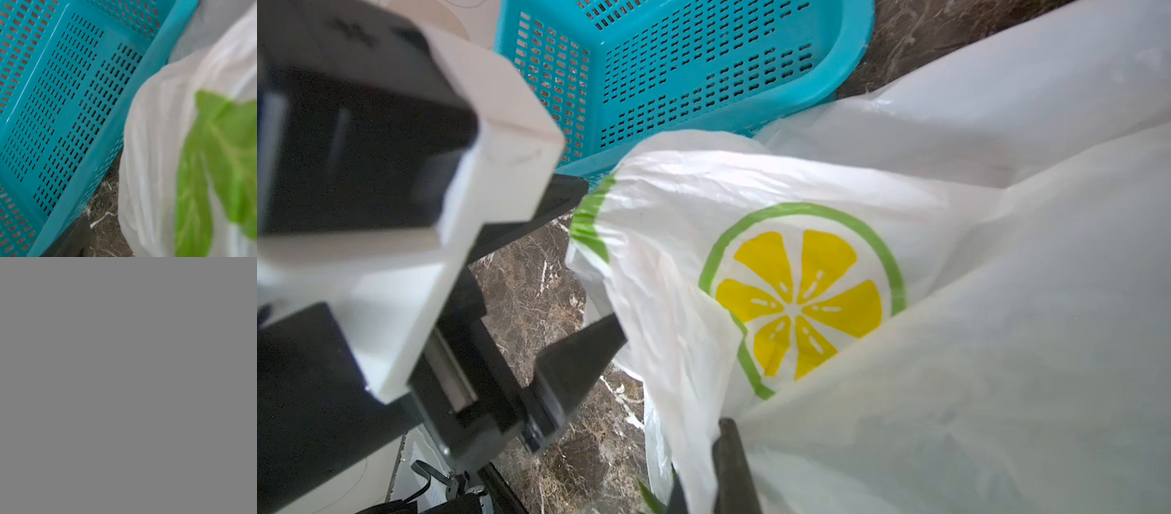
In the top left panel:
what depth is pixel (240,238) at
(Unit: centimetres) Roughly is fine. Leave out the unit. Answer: 7
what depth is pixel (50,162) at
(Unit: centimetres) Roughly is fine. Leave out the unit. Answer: 28
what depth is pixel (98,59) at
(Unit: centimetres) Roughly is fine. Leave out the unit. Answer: 25
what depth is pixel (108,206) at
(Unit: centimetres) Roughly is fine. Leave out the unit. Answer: 23
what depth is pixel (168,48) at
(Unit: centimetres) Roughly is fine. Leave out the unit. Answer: 11
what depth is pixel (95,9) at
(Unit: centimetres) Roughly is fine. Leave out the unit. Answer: 25
